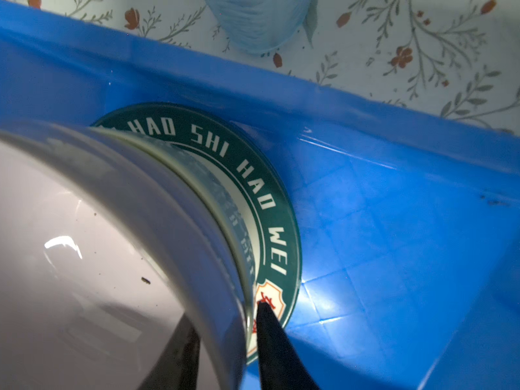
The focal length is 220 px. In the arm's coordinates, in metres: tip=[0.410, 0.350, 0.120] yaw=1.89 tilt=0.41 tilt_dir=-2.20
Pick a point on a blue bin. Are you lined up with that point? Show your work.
Blue bin: pixel (421, 197)
Going straight down, the gripper lands at: (249, 250)
Offset right in the image ≈ 0.121 m
Offset up in the image ≈ 0.037 m
Image right, in the arm's axes = (cos(yaw), sin(yaw)) = (cos(1.89), sin(1.89)) = (-0.314, 0.949)
Image up, in the arm's axes = (-sin(yaw), cos(yaw)) = (-0.949, -0.314)
Move = offset right * image right + offset up * image up = 0.121 * (-0.314, 0.949) + 0.037 * (-0.949, -0.314) = (-0.073, 0.103) m
New position = tip + move = (0.410, 0.350) + (-0.073, 0.103) = (0.337, 0.453) m
Distance to move = sqrt((-0.073)^2 + 0.103^2) = 0.126 m
Lined up (within 0.02 m)? 0.126 >= 0.02, so no
